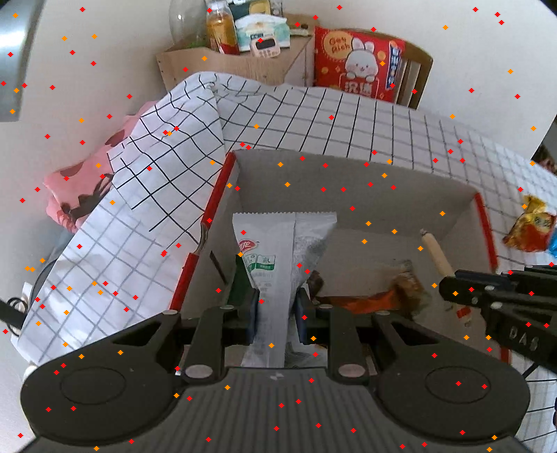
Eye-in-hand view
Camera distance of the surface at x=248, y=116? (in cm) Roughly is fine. 47
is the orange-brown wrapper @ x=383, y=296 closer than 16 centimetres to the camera no
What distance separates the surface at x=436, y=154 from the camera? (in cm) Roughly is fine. 40
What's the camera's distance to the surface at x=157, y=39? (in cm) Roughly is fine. 50
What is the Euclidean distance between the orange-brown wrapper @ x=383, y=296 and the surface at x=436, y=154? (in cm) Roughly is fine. 33
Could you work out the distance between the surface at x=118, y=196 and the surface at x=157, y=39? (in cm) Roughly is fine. 49
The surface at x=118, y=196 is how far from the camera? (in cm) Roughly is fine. 34
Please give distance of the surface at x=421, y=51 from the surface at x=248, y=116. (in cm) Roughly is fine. 81
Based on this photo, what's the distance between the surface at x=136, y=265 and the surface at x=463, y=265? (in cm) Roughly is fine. 40
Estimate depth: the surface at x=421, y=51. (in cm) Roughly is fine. 71
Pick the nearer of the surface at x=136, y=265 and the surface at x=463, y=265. surface at x=463, y=265
